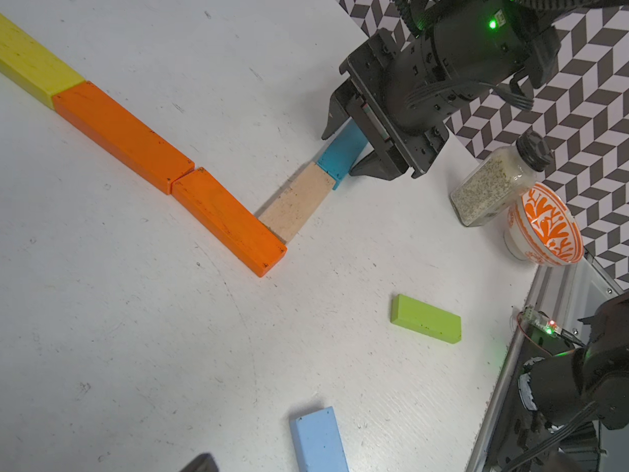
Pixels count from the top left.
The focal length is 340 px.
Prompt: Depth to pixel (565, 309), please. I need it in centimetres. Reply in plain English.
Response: Pixel (565, 309) is at a depth of 40.5 centimetres.

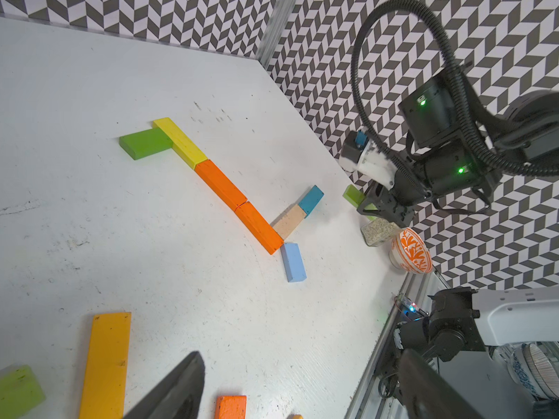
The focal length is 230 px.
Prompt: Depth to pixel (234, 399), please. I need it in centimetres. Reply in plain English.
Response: Pixel (234, 399) is at a depth of 24.2 centimetres.

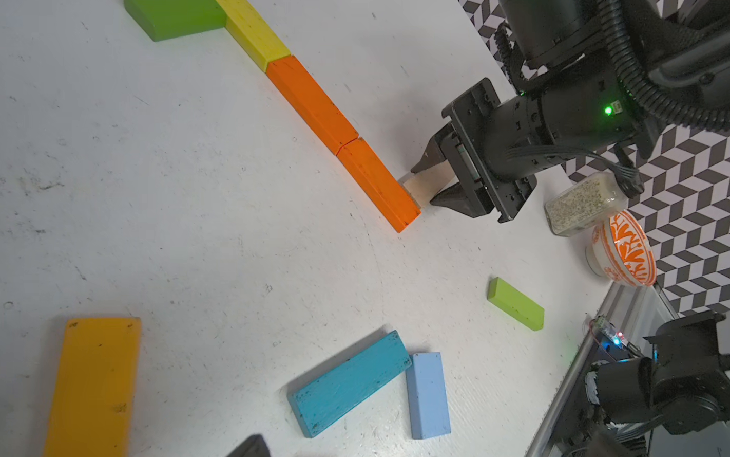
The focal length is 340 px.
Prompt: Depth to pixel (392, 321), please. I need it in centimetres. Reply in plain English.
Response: Pixel (392, 321) is at a depth of 29.2 centimetres.

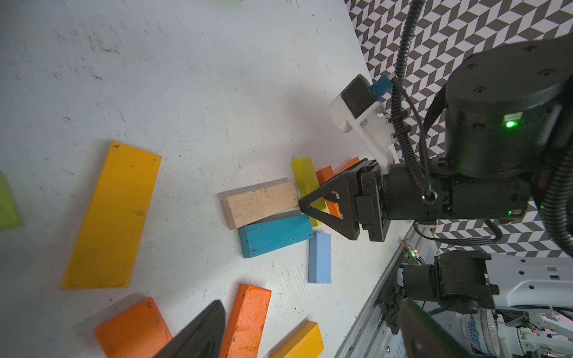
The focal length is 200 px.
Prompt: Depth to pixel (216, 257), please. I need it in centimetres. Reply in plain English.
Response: Pixel (216, 257) is at a depth of 18.3 centimetres.

